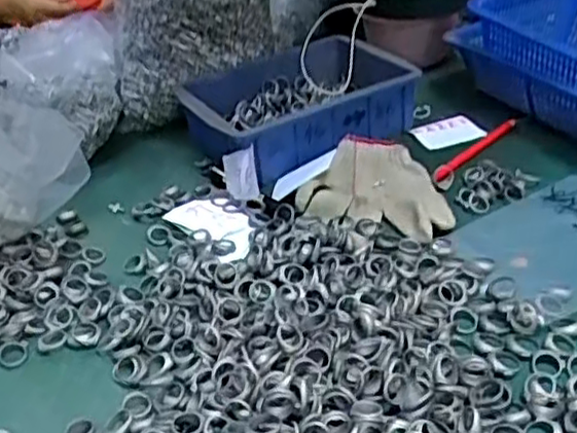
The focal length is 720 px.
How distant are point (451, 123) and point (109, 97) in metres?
0.431

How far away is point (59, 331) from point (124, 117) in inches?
16.86

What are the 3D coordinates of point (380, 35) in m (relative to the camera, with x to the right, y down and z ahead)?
(0.143, -0.284, 1.123)

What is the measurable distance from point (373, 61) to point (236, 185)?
0.295 m

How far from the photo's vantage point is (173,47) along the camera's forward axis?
0.926 meters

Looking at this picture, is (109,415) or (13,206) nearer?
(109,415)

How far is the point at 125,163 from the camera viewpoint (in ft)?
2.858

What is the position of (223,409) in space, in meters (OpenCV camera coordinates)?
(-0.045, 0.133, 0.494)

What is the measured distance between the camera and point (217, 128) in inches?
30.38

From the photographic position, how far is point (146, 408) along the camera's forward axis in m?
0.509

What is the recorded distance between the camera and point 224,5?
90.7 cm

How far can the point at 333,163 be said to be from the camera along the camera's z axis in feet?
2.525

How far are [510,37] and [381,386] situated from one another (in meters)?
0.470

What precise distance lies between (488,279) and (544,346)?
8.1cm

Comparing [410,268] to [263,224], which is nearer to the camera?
[410,268]

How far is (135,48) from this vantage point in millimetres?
944

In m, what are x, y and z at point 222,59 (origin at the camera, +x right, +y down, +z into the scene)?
(-0.085, -0.204, 0.929)

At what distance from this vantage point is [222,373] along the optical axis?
512mm

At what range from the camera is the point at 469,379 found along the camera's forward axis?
49.5 cm

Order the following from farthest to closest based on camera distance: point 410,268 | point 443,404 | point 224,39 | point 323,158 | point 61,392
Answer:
1. point 224,39
2. point 323,158
3. point 410,268
4. point 61,392
5. point 443,404

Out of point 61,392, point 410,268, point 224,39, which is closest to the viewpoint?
point 61,392

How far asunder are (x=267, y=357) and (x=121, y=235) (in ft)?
0.895

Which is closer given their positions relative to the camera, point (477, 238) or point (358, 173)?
point (477, 238)
